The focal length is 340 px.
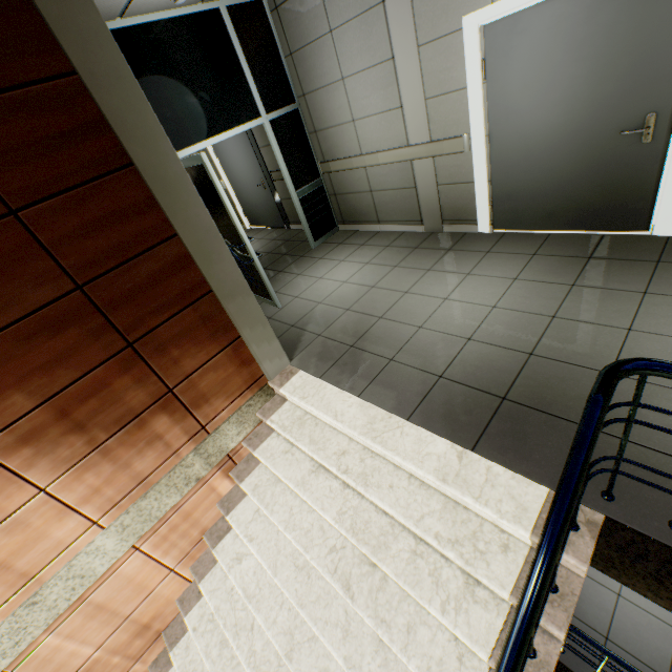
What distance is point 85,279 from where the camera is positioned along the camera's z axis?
86.4 inches

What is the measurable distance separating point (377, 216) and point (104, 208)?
4095 mm

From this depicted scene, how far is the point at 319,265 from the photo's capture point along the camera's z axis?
529cm

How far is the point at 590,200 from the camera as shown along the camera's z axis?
343 centimetres

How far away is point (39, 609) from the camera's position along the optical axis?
2.42m

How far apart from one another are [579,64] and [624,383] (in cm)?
274

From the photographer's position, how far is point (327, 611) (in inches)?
92.6

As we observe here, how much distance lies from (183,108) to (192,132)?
10.1 inches

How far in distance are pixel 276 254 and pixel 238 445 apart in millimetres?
3949

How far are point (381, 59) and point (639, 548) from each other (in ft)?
16.1

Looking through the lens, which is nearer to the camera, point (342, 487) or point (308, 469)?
point (342, 487)

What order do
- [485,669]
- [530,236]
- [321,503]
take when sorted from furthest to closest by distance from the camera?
[530,236]
[321,503]
[485,669]

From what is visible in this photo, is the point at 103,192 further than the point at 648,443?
Yes

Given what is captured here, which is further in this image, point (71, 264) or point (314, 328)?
point (314, 328)

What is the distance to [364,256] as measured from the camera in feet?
16.4

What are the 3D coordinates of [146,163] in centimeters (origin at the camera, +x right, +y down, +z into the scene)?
(-127, -116, 225)

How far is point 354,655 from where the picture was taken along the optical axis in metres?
2.13

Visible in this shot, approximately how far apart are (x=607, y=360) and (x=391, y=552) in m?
2.00

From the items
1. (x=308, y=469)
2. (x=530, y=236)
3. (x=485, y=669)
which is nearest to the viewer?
(x=485, y=669)

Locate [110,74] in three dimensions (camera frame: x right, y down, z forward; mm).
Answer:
(-1359, -1581, 2027)

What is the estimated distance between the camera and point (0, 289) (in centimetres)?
193

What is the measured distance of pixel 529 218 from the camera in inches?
155

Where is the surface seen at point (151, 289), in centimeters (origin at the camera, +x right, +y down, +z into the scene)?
(-136, -34, 248)
